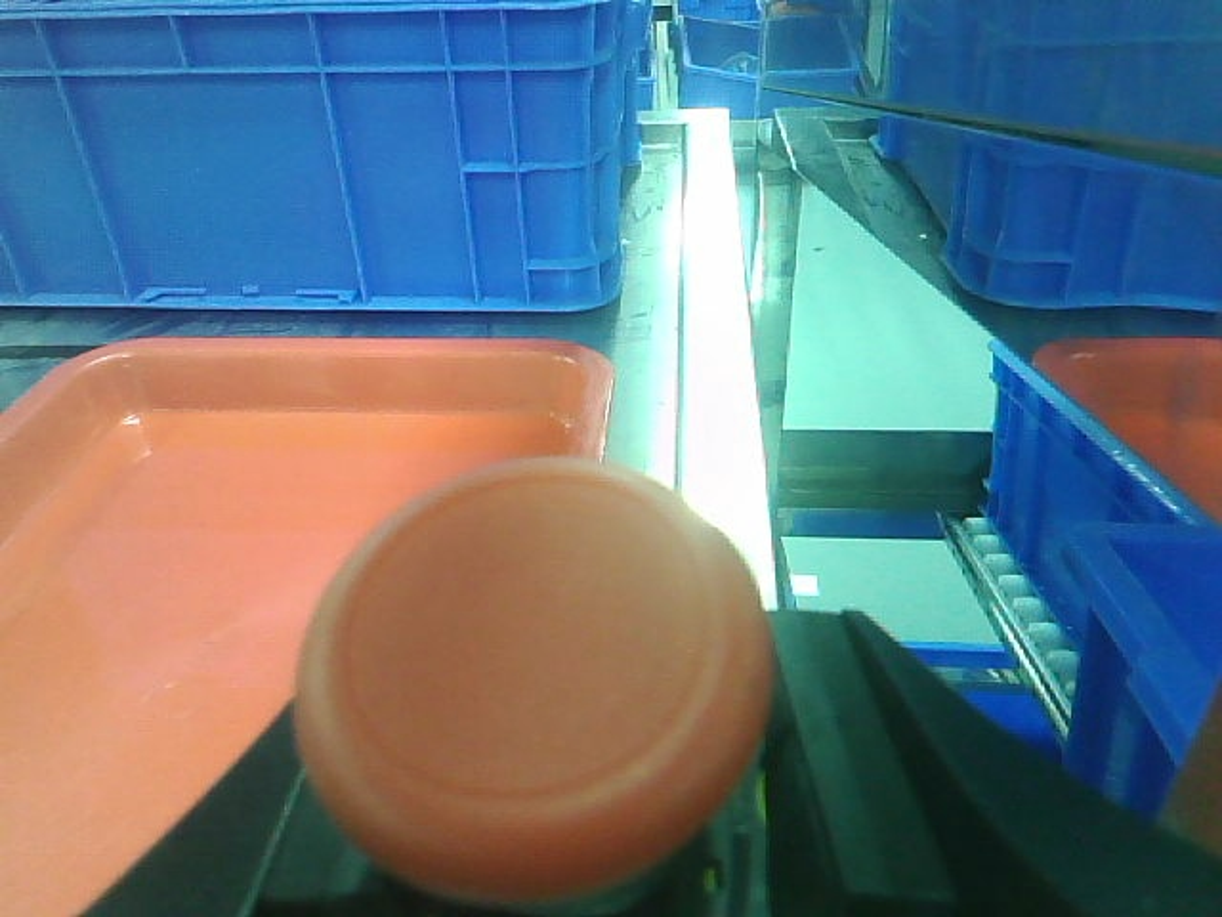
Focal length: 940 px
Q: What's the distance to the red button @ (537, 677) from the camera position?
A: Approx. 7.4 centimetres.
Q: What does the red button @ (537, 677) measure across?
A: Approx. 3.9 centimetres.
